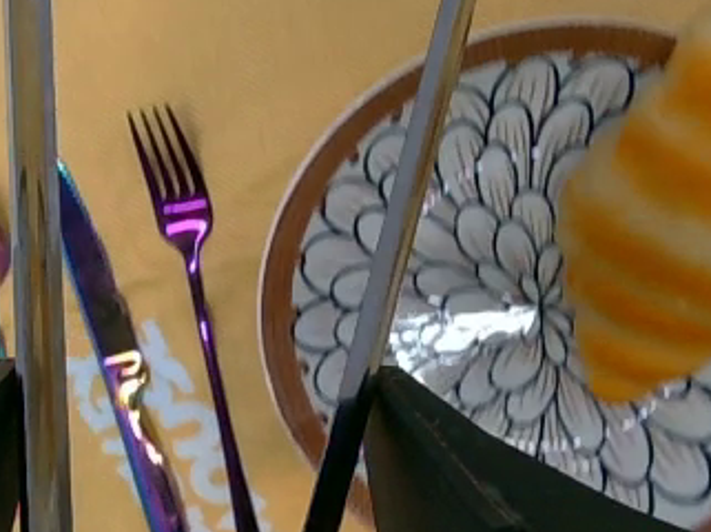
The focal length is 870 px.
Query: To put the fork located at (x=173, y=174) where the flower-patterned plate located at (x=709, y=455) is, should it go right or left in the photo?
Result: right
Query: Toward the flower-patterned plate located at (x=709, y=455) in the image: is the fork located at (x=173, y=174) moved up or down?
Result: down
